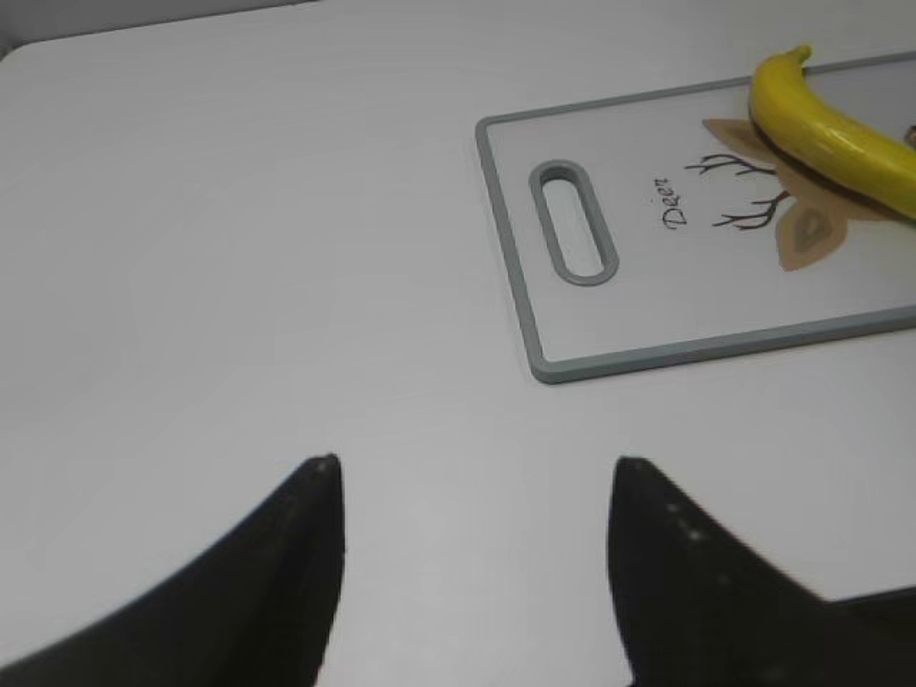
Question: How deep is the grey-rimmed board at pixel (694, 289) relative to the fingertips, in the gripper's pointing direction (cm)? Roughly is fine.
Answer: 29 centimeters

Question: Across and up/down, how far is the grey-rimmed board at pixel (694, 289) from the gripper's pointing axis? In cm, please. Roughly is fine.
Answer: right 13 centimeters, then down 5 centimeters

